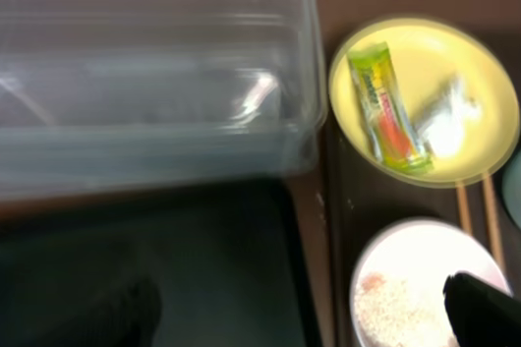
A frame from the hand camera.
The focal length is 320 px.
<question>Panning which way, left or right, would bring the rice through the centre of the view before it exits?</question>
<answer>right</answer>
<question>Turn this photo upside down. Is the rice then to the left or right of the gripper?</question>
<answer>left</answer>
